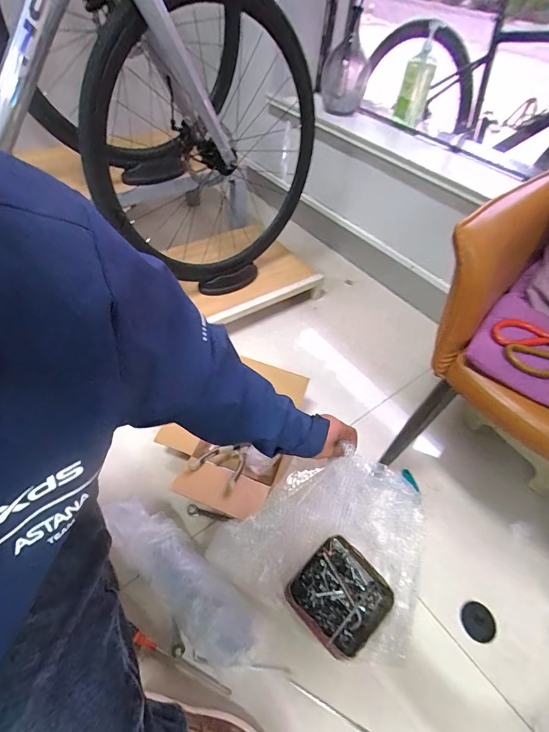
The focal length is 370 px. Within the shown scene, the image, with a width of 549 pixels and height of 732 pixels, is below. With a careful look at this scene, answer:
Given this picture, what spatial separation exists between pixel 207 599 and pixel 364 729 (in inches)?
12.85

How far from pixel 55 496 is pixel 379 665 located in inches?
27.24

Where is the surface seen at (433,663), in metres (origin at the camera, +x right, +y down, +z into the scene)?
(0.284, 0.532, 0.666)

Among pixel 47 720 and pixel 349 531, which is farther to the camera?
pixel 349 531

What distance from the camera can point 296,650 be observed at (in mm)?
669

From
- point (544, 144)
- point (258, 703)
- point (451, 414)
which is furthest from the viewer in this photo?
point (544, 144)

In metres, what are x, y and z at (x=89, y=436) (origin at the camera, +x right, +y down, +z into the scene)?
(-0.119, 0.046, 0.240)

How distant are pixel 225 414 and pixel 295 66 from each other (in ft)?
3.11

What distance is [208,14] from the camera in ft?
2.41

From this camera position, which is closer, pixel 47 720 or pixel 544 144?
pixel 47 720

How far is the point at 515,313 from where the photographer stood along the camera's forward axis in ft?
2.09

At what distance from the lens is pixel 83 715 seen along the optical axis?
260 mm

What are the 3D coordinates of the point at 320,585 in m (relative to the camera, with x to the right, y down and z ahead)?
(0.089, 0.424, 0.718)

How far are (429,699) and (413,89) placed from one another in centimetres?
158.1

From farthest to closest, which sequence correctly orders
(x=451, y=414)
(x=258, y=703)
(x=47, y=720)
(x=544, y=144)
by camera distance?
(x=544, y=144) > (x=451, y=414) > (x=258, y=703) > (x=47, y=720)

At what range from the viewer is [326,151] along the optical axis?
4.445ft

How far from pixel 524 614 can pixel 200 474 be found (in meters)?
0.70

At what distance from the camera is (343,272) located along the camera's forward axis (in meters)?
1.45

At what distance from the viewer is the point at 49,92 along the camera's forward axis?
104.2 cm

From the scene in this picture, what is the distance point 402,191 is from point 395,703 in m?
1.26

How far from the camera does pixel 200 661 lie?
2.130 feet

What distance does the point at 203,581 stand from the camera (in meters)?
0.67

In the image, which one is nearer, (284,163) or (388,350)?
(284,163)
